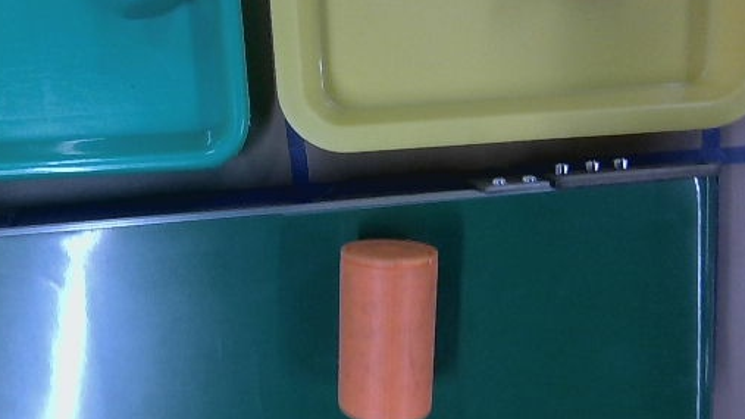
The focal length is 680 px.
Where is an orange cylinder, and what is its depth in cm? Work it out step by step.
Location: (388, 274)
Edge pixels: (340, 332), (434, 334)
Apparent span = √((434 - 340)² + (334 - 332)²) = 94 px
Actual span ≈ 4.5 cm
Distance = focal length · actual span / apparent span = 680 · 4.5 / 94 = 32.6 cm
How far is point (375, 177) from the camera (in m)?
0.40
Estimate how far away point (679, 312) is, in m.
0.34
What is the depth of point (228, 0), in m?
0.36
